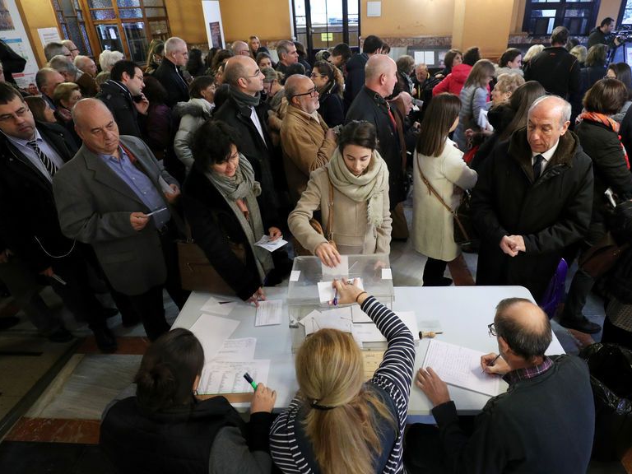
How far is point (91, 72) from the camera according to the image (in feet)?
18.4

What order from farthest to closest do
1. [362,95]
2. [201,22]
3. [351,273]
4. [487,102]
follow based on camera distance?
[201,22] → [487,102] → [362,95] → [351,273]

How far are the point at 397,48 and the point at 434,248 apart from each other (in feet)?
28.9

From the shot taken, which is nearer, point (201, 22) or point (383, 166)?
point (383, 166)

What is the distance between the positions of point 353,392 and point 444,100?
6.54ft

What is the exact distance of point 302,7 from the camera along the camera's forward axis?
405 inches

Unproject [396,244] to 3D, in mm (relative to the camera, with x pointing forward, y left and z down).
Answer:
(3928, -792, 77)

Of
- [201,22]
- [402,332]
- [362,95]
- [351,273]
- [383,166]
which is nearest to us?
[402,332]

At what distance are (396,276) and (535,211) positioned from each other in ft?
4.58

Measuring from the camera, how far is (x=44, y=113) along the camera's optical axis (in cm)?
287

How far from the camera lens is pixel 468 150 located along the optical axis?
4.29 m

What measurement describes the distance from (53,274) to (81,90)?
2303mm

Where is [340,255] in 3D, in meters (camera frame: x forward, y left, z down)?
(2.00, -0.12, 0.09)

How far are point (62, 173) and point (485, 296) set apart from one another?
229cm

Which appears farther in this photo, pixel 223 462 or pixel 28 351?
pixel 28 351

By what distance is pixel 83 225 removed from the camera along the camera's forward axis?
2228 mm

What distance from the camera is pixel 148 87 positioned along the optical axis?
3.94 metres

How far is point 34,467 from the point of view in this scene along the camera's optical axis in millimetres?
2321

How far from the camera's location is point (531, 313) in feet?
4.52

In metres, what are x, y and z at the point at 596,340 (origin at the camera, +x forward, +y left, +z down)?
(2.78, -2.00, 0.74)

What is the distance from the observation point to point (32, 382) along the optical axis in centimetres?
291

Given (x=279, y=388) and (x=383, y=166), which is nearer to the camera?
(x=279, y=388)

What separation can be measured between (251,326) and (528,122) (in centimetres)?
183
